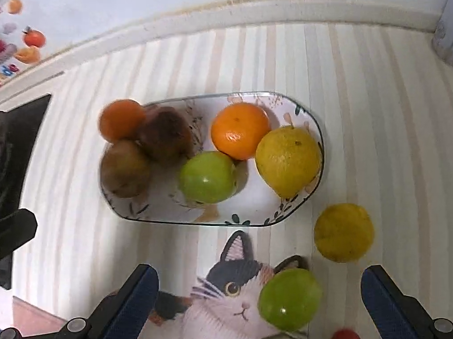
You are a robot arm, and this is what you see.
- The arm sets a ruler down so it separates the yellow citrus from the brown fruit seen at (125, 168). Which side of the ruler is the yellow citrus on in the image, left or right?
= right
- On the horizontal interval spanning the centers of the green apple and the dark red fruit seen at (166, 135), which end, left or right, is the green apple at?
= right
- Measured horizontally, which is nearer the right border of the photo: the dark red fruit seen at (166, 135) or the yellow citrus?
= the yellow citrus
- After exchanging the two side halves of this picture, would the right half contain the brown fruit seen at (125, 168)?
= yes
